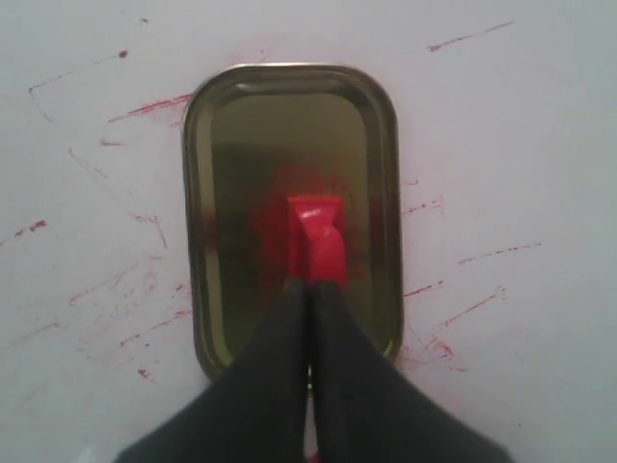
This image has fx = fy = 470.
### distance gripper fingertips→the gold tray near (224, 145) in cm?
10.5 centimeters.

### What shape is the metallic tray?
Rectangle with rounded corners

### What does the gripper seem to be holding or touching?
Possibly a red object

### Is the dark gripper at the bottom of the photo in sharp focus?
No, it's blurry

